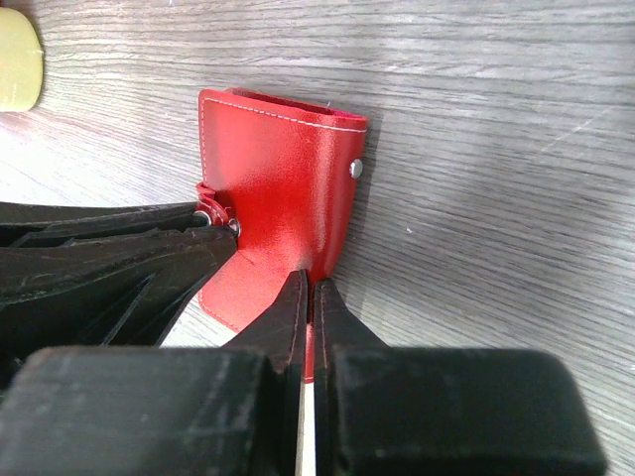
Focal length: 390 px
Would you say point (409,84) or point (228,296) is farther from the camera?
point (228,296)

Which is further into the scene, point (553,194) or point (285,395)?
point (553,194)

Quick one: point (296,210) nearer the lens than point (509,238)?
no

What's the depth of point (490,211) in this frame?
11.2 cm

